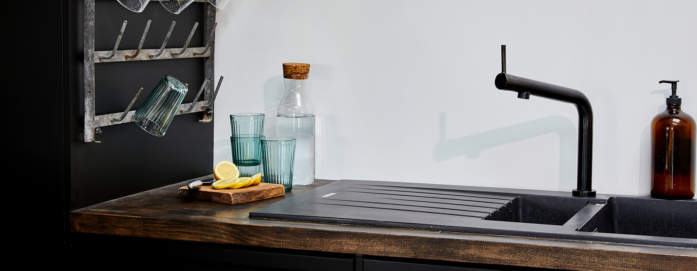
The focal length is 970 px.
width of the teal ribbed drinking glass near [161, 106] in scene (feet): 0.2
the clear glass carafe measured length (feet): 0.9
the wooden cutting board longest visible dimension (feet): 0.7
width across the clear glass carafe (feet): 0.3
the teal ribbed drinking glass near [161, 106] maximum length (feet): 0.4
